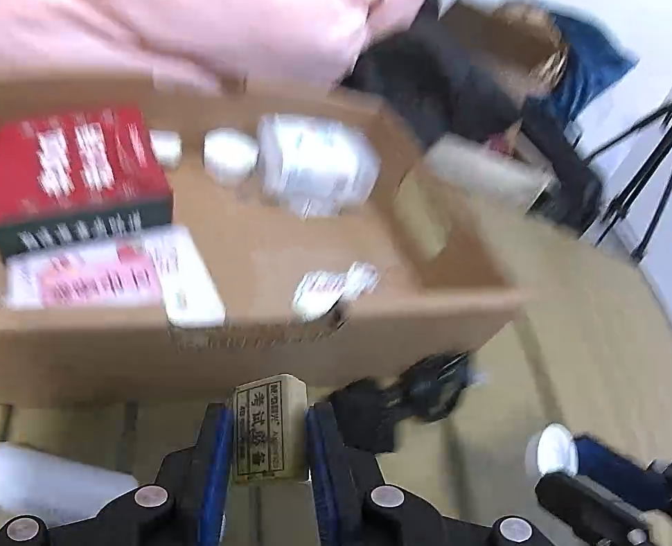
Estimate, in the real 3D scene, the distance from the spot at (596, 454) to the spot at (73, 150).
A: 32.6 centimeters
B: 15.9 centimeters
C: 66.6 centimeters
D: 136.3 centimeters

A

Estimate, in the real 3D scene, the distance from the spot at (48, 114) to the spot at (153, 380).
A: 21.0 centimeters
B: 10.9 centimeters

A

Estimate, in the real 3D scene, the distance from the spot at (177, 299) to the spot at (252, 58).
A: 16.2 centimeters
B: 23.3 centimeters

B

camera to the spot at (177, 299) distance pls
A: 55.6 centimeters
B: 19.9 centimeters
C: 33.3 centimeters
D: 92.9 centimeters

B

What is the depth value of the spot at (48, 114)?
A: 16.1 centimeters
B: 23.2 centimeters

B

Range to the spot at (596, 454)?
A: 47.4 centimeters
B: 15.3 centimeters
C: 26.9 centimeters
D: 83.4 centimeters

B

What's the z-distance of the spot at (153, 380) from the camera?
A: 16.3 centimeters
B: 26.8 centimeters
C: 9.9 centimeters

A

